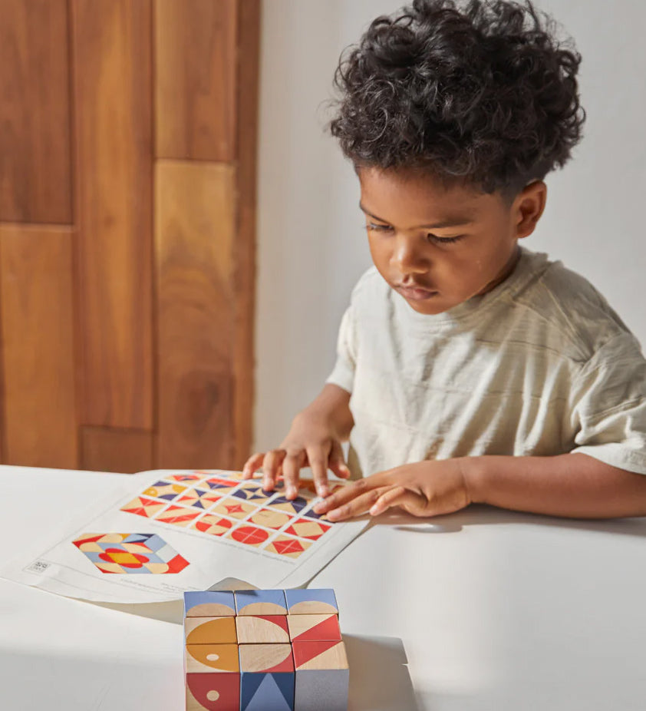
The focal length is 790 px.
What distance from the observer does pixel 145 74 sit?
1481mm

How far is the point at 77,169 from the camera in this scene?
1545mm

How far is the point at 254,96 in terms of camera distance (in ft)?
4.99

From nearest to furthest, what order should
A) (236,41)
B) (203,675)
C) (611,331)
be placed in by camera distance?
1. (203,675)
2. (611,331)
3. (236,41)

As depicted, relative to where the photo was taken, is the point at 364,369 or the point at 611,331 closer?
the point at 611,331

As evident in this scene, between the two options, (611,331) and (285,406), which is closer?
(611,331)

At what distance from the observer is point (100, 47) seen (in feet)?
4.85

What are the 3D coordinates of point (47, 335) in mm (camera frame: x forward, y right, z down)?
(1662, -578, -43)

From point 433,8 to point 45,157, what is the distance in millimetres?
960

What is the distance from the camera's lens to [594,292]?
0.89 m

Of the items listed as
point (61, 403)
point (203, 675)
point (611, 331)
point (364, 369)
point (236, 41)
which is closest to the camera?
point (203, 675)

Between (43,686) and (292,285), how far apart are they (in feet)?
3.96

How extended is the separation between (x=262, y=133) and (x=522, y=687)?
125 centimetres

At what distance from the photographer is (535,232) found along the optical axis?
55.2 inches

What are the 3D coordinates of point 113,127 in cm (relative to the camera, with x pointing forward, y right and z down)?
(151, -40, -44)

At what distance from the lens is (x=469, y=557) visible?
0.68 m

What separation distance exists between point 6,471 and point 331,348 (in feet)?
3.08

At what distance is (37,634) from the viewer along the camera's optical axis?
21.5 inches

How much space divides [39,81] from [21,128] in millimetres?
96

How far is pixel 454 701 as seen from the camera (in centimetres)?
50

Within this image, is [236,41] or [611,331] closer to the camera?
[611,331]

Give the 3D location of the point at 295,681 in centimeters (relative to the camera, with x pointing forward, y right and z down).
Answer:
(46, -2, 19)

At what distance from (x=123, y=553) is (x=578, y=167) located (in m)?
1.04
